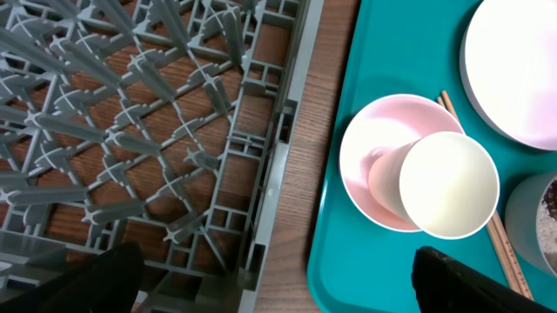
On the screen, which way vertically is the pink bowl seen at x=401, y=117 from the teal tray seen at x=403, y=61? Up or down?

down

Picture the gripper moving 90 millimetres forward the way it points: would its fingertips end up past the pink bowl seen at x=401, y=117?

no

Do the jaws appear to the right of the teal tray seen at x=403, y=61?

no

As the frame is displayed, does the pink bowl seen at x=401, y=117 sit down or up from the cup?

up

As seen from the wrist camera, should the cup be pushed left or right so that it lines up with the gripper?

left

